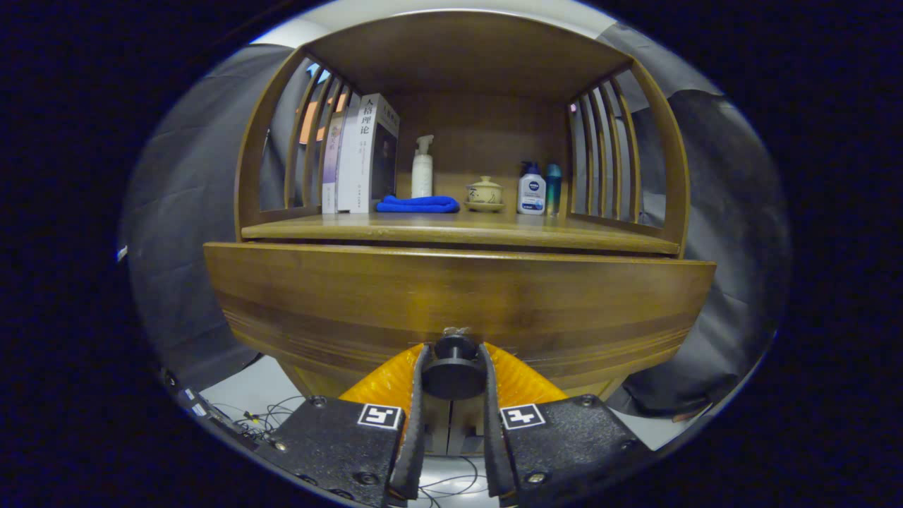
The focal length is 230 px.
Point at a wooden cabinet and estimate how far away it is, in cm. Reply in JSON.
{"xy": [458, 295], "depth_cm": 13.6}
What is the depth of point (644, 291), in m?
0.135
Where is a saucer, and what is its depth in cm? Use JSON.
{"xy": [485, 207], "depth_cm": 43.5}
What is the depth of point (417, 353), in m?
0.128
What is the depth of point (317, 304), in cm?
14.0
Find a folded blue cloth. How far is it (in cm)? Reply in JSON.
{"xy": [417, 204], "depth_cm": 36.9}
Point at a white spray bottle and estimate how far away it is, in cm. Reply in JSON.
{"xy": [421, 168], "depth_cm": 44.5}
